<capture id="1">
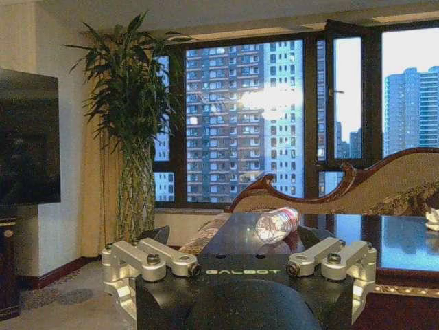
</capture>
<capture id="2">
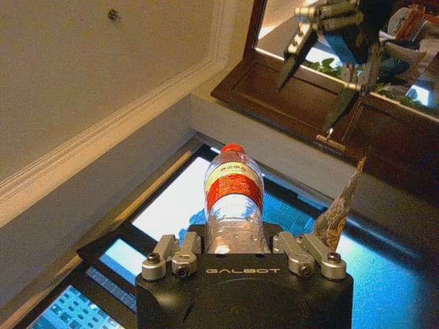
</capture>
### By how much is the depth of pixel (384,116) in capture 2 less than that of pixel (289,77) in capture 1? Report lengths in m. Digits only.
0.78

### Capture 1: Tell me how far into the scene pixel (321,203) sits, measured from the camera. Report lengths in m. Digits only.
1.73

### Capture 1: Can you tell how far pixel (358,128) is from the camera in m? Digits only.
2.27

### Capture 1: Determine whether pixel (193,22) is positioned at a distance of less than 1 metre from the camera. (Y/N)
N

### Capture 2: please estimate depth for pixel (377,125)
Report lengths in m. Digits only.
1.62

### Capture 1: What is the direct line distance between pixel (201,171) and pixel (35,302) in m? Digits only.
1.53

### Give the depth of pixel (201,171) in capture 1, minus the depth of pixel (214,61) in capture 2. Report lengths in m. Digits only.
0.48

